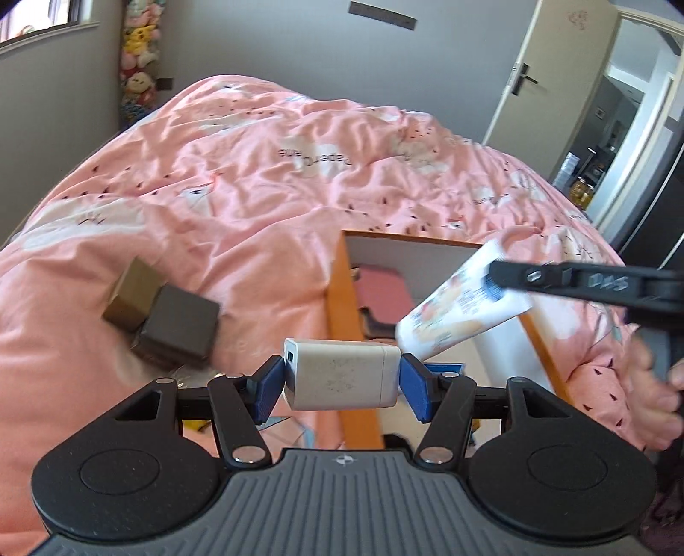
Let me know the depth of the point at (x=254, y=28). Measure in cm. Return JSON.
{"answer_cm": 142.2}
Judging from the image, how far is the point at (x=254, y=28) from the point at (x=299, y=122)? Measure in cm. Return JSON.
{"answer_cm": 143.5}
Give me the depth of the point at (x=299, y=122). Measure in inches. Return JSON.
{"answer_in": 27.9}
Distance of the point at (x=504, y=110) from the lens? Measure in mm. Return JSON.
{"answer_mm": 1760}
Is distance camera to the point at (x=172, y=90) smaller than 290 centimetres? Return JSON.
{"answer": true}
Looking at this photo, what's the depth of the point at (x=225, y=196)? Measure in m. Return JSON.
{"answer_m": 0.507}
